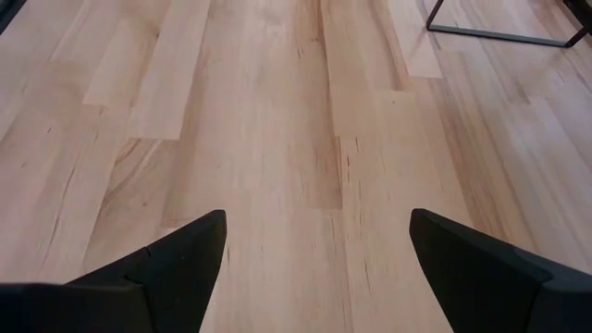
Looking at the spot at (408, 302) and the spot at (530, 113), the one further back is the spot at (530, 113).
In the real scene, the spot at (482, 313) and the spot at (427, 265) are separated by 0.9 in, point to point.
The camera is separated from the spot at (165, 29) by 13.0 in.
